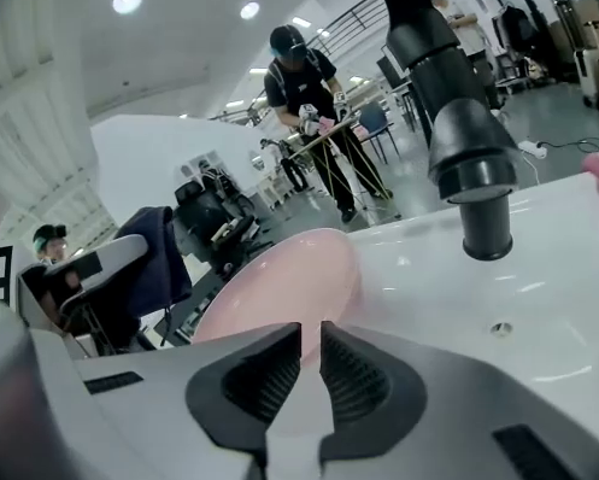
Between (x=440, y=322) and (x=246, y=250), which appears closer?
(x=440, y=322)

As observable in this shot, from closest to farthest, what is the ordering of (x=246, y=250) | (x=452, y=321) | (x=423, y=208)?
1. (x=452, y=321)
2. (x=423, y=208)
3. (x=246, y=250)

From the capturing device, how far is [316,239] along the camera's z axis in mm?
269

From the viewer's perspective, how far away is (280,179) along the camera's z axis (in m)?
4.093

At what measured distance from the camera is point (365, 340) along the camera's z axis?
8.0 centimetres

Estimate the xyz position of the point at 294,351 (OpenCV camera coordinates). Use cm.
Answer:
(-0.3, 6.5, 9.7)

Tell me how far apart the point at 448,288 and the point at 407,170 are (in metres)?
1.863

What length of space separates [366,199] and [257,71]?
5903mm

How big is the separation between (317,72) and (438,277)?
1425mm

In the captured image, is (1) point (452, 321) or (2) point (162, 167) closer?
(1) point (452, 321)

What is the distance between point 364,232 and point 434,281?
4.71 inches

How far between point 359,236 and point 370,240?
21mm

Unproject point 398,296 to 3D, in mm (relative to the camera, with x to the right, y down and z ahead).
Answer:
(91, 53, 153)

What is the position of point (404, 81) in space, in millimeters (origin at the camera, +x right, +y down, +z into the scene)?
(1110, -1704, 1395)

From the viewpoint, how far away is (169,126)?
2809mm

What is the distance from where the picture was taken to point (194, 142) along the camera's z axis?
10.269 ft

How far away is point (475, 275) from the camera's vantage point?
0.110 m

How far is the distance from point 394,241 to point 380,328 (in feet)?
0.331

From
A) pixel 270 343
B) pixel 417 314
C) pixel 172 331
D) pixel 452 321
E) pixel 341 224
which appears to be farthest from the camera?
pixel 341 224

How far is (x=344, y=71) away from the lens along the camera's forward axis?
3.721m

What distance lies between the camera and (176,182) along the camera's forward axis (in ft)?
8.842

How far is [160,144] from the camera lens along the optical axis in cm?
262.0

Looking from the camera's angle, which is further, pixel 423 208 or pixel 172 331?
pixel 423 208
